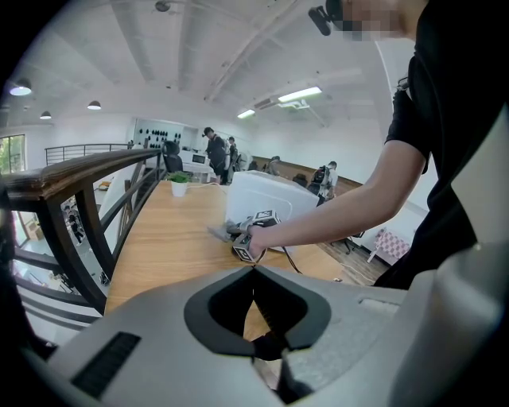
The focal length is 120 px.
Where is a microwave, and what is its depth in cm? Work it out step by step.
Pixel: (266, 199)
Edge pixels: (227, 197), (313, 194)
Apparent size = √((313 − 227)² + (197 − 194)²) = 86 px
Real size ≈ 29.8 cm
Depth = focal length × real size / apparent size = 120 × 29.8 / 86 = 41.6 cm
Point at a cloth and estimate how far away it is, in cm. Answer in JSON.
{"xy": [218, 233], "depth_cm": 43.9}
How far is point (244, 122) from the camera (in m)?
5.077
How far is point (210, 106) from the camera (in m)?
4.512
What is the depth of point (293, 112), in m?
3.513
